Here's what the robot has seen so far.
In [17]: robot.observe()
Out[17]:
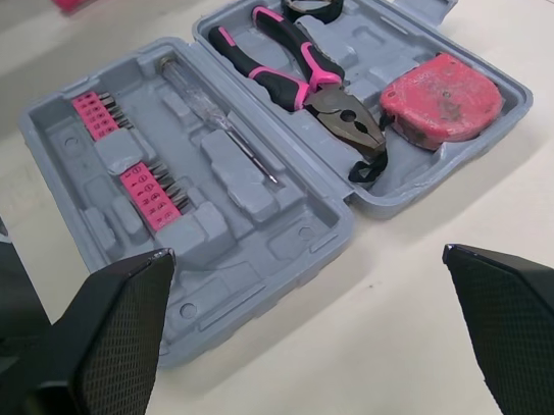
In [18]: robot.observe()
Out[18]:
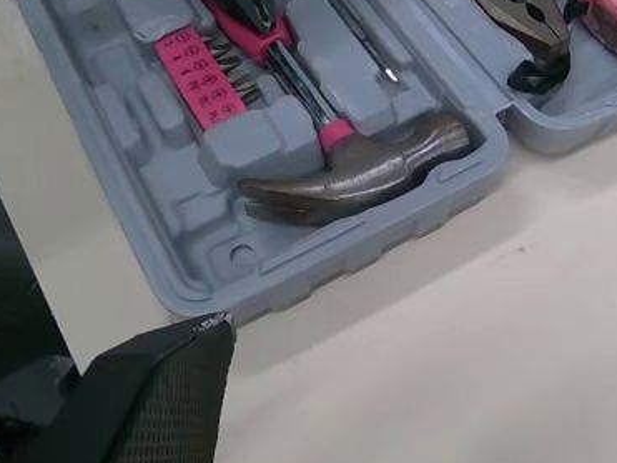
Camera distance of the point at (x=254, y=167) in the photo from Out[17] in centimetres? 22.4
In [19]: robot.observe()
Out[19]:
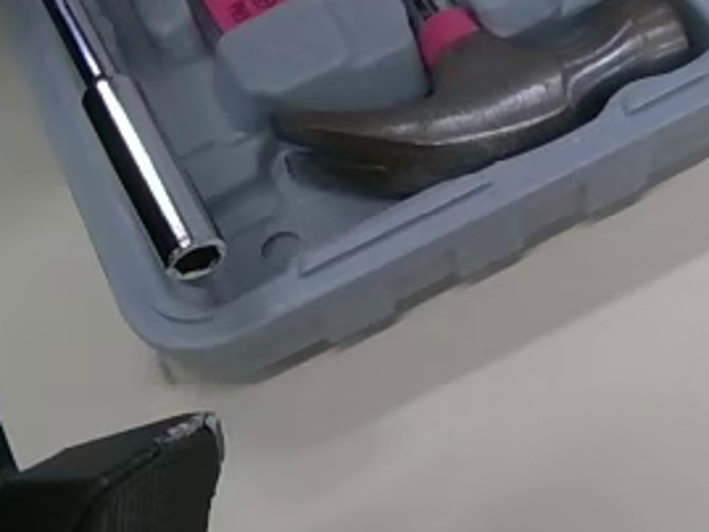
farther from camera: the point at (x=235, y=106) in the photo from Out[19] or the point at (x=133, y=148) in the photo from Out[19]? point at (x=235, y=106) in the photo from Out[19]
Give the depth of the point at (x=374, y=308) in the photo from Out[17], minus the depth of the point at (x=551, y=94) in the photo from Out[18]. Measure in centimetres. -3.8
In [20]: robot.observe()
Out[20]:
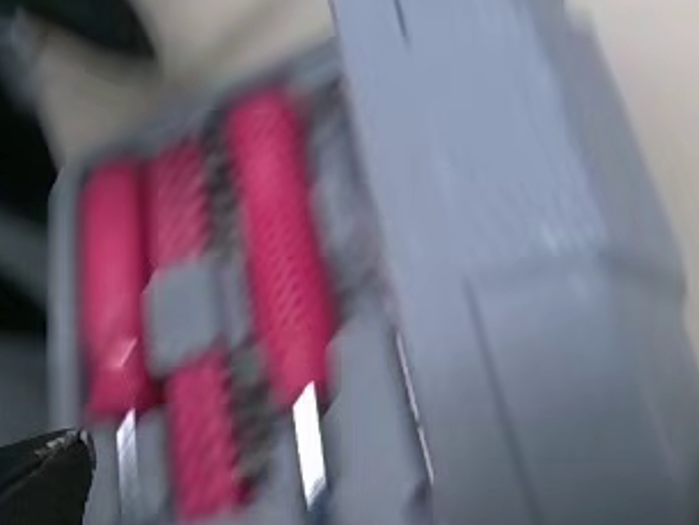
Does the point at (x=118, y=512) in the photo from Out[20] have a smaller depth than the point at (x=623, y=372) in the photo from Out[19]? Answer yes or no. no
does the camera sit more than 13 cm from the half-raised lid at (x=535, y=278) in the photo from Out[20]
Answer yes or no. no
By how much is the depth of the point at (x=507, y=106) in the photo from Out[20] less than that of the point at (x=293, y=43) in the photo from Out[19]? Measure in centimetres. 11.6
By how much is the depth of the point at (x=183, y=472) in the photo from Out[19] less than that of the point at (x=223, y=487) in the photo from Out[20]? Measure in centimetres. 11.8
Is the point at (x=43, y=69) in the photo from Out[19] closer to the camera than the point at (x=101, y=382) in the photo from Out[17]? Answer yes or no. no
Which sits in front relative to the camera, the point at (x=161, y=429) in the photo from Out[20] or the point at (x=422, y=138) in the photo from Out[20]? point at (x=422, y=138) in the photo from Out[20]
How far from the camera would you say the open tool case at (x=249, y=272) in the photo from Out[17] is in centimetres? 19.6
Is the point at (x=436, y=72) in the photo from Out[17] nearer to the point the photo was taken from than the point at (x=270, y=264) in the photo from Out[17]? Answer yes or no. no
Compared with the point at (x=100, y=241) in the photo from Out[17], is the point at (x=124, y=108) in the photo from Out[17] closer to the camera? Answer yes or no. no
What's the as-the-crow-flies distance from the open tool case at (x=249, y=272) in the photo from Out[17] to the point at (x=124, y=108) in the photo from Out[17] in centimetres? 14.9
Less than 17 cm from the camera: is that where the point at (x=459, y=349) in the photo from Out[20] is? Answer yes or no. yes
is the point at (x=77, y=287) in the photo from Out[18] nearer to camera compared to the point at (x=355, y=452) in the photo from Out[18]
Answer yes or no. no
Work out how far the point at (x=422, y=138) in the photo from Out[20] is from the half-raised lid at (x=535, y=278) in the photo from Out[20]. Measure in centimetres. 1.8
